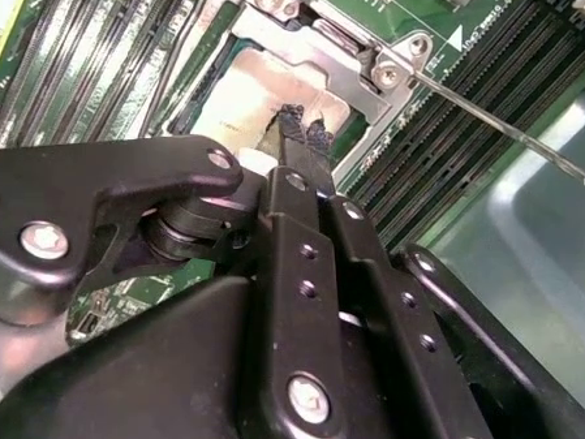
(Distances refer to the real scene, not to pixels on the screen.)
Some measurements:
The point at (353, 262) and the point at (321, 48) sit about eighty millimetres from each other.
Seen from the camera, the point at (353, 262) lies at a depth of one hundred six millimetres.
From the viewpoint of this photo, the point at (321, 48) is one hundred fifty-seven millimetres away.
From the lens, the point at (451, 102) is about one hundred eighty millimetres away.
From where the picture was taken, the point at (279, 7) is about one hundred forty-nine millimetres away.
